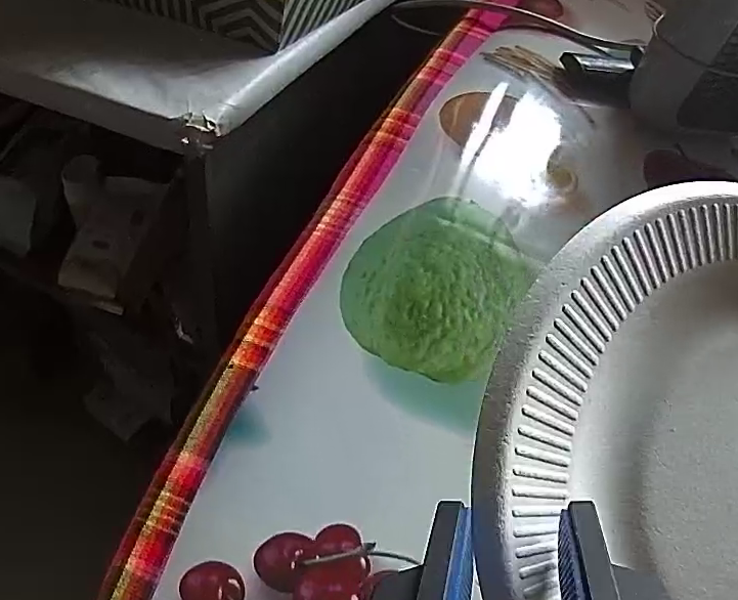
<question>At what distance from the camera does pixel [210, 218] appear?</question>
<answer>I'd estimate 38.5 cm.</answer>
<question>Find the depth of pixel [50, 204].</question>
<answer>Roughly 55.6 cm.</answer>
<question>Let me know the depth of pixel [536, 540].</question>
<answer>I'd estimate 11.5 cm.</answer>
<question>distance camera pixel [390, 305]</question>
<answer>That's 23.2 cm.</answer>
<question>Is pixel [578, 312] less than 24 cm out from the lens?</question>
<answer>yes</answer>
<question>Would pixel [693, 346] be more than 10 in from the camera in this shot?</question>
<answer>no</answer>
